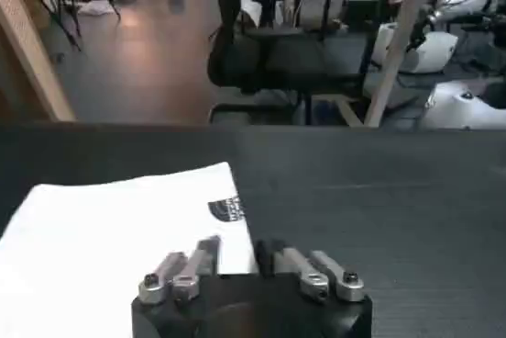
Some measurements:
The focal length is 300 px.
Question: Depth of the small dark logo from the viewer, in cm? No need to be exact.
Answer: 24 cm

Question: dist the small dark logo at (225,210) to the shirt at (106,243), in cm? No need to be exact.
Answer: 9 cm

